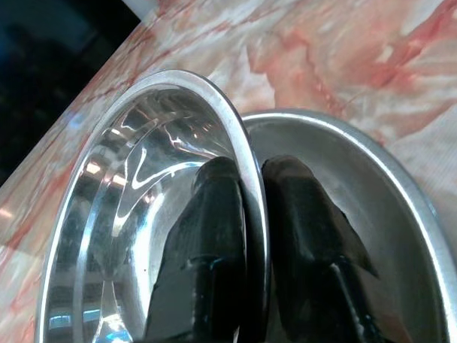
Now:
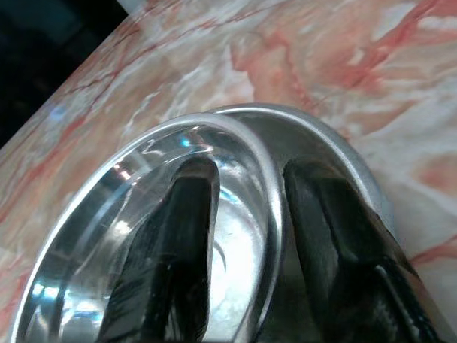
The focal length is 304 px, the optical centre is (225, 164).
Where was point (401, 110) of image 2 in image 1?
[441, 109]
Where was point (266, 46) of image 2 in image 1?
[285, 46]
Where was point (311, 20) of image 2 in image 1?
[332, 17]
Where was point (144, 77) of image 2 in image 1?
hidden
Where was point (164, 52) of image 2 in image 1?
[178, 57]
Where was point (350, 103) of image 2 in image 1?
[381, 104]
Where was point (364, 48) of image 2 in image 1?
[394, 43]
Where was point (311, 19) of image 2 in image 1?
[332, 16]
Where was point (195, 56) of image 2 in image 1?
[211, 59]
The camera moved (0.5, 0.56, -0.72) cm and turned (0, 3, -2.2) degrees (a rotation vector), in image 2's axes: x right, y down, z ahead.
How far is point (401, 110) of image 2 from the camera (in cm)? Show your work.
Same point in image 1: (441, 109)
Lens distortion: small
Corrected for the turn = (441, 109) rotated by (0, -3, 2.2) degrees = (420, 119)
Disparity in x = 420 - 401 = 19 px
Pixels from centre = 420 - 225 = 195 px
Depth = (focal length * move right - pixels from centre * move ahead) / disparity = (304 * 0.5 - 195 * (-0.72)) / 19 = (152 - (-140.4)) / 19 = 292.4 / 19 = 15.4 cm
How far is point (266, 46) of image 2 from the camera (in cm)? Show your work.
Same point in image 1: (285, 46)
Lens distortion: small
Corrected for the turn = (285, 46) rotated by (0, -3, 2.2) degrees = (273, 49)
Disparity in x = 273 - 266 = 7 px, too small to triangulate
Depth ≈ 27.2 cm
